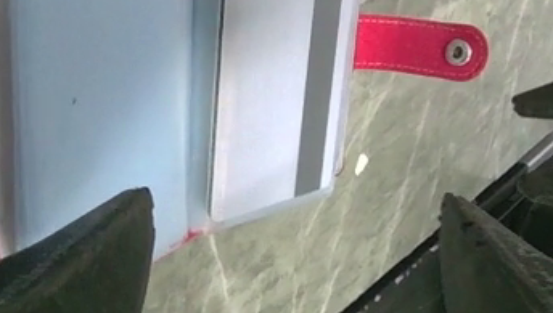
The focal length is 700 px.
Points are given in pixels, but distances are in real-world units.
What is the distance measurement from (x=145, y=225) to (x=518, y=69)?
1.097 ft

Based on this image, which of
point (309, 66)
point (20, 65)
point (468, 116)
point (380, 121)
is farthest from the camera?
point (468, 116)

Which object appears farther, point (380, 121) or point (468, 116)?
point (468, 116)

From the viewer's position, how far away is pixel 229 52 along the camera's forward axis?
196 millimetres

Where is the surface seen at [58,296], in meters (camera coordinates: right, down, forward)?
(-0.029, 0.019, 0.097)

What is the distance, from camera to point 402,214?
0.347m

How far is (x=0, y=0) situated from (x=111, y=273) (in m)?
0.060

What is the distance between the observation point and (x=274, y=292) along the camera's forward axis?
0.277 meters

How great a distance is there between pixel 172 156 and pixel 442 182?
218mm

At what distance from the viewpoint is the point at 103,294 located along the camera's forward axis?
116 millimetres

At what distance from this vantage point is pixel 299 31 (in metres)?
0.213

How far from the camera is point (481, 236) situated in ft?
0.365

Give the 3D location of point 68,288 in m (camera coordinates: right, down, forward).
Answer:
(-0.029, 0.018, 0.100)

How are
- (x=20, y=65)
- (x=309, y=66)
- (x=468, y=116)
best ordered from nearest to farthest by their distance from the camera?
(x=20, y=65) < (x=309, y=66) < (x=468, y=116)

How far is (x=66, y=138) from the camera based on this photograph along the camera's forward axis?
16.0 centimetres

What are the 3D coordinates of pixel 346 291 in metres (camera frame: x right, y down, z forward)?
(0.033, 0.062, 0.323)

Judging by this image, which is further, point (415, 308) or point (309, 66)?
point (415, 308)

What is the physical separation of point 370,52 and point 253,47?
68 mm

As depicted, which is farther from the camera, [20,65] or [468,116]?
[468,116]

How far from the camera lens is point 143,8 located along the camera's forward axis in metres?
0.169

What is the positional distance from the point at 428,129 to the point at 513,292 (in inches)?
10.14

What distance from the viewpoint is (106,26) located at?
16.1 centimetres

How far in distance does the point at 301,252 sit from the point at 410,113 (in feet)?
0.290
